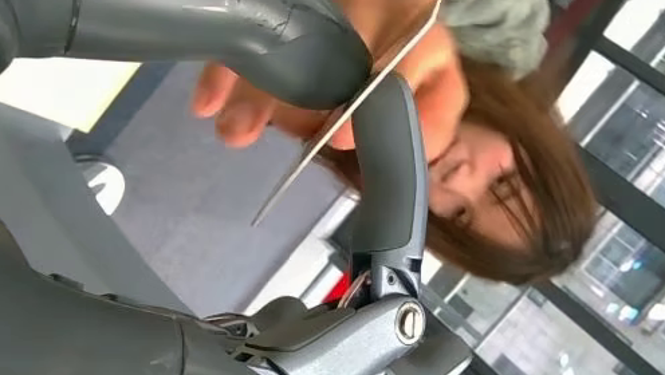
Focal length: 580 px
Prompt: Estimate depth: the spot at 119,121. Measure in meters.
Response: ~1.776 meters

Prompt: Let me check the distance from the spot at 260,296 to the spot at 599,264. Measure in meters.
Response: ~2.001 meters

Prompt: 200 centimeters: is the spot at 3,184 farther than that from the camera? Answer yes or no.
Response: no

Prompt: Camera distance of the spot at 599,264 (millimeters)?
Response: ~3162 millimeters

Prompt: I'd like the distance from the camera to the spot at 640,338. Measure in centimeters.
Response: ~302.7 centimeters

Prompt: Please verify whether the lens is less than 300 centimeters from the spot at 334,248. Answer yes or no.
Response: no

